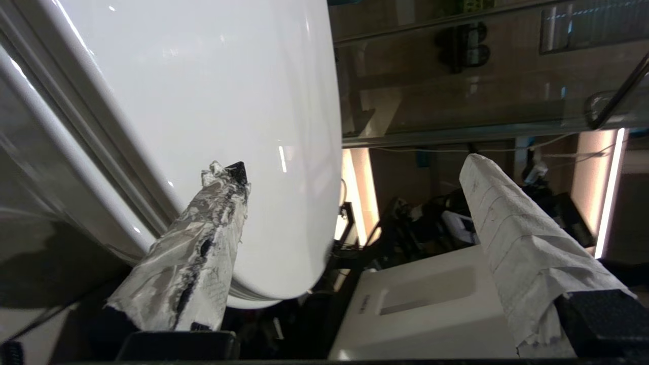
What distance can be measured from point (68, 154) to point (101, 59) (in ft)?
0.19

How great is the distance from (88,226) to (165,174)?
0.262 feet

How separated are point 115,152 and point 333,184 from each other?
0.32 metres

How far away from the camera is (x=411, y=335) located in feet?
1.26

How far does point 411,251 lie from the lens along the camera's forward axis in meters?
0.70

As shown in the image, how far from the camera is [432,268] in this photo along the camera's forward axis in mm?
472

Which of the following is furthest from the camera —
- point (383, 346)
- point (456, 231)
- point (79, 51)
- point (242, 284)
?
point (456, 231)

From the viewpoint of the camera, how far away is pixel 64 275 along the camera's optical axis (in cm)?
52.2

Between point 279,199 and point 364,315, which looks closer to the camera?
point 279,199

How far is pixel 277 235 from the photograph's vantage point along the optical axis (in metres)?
0.32

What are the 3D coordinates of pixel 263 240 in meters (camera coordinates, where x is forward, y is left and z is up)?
(0.297, 0.057, -0.049)

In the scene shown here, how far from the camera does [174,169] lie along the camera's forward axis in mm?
199

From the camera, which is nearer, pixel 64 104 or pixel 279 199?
pixel 64 104

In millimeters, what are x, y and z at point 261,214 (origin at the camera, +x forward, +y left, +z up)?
(294, 58, -25)

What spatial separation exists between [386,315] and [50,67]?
414mm

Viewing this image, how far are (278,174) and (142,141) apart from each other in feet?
0.52

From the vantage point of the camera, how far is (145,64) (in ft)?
0.59

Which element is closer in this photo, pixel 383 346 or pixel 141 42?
pixel 141 42

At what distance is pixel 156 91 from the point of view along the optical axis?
0.608 ft

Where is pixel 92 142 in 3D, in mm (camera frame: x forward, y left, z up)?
(175, 126, 24)

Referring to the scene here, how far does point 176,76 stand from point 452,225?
582 mm

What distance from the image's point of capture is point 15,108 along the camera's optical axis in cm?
16.2

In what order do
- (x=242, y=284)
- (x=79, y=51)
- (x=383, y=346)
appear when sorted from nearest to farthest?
(x=79, y=51), (x=242, y=284), (x=383, y=346)
